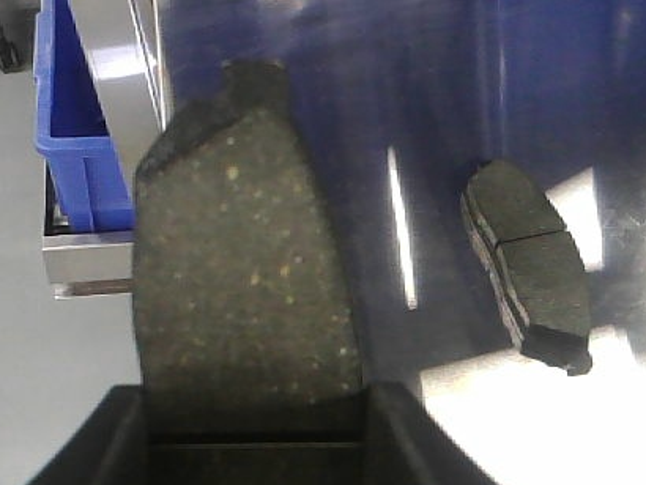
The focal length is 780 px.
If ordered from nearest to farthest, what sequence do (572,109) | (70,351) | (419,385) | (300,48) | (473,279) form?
(419,385) → (473,279) → (572,109) → (300,48) → (70,351)

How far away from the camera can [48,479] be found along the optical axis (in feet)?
0.281

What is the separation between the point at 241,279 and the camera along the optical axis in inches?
4.42

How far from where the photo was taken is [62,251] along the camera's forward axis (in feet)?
3.090

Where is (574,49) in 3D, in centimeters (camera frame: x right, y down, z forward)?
(14.2, -11.0, 45.9)

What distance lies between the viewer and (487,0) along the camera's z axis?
0.489 meters

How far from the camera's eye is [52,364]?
1.242 metres

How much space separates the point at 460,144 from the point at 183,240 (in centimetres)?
32.2

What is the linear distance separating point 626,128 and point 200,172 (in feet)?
1.164

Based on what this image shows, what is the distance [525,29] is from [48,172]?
0.649 metres

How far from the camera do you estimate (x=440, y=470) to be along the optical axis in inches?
3.70

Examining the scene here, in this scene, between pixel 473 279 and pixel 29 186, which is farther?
pixel 29 186

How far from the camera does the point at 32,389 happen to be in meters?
1.214

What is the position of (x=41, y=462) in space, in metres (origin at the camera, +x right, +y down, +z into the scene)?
(-0.423, 0.332, 1.145)

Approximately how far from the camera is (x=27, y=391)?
1.212 m

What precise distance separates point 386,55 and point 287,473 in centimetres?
37.8

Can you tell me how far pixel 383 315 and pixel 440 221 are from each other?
6.1 cm

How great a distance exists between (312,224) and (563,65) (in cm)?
37.4

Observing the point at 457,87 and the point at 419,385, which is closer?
the point at 419,385

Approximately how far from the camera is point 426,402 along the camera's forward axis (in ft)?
1.086

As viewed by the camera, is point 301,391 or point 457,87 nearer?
point 301,391

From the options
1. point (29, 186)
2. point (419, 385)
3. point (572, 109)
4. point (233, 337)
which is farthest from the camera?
point (29, 186)

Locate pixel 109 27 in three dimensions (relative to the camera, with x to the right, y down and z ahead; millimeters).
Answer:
(-173, -175, 621)
